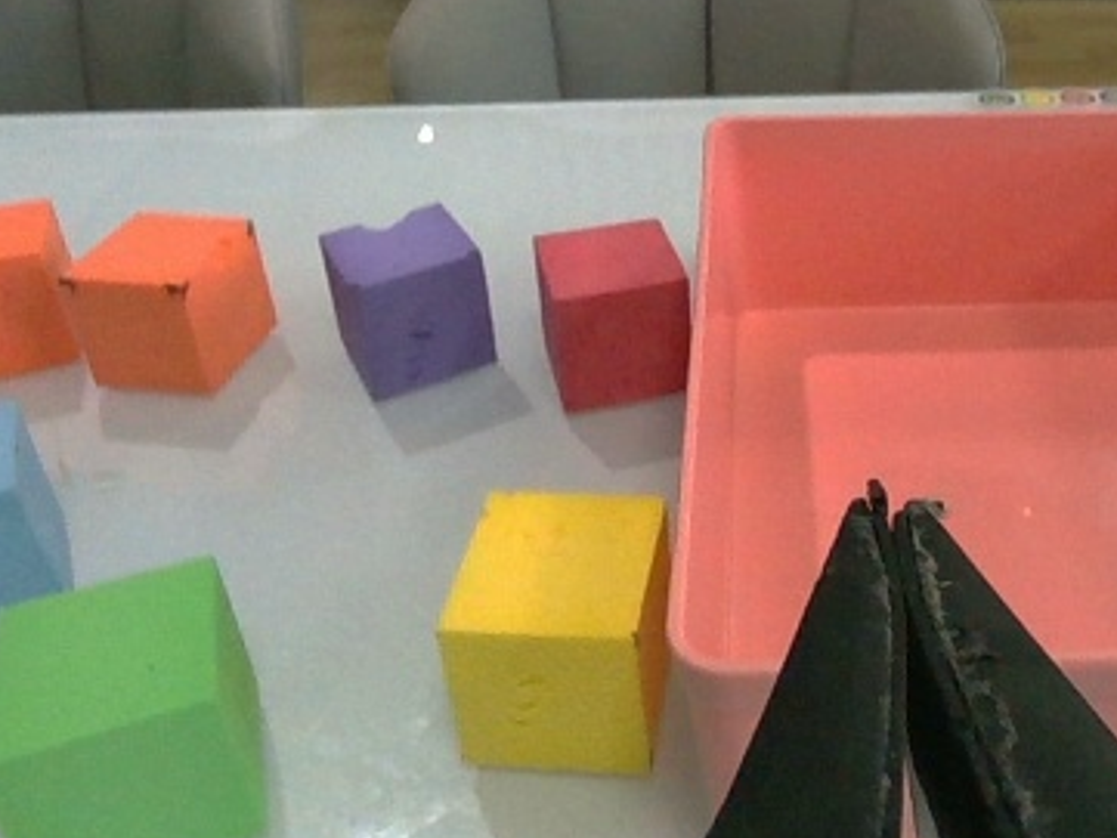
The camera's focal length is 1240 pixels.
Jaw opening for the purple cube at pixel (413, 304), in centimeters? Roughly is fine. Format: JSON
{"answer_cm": 7}

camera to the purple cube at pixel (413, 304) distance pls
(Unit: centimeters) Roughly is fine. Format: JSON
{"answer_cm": 54}

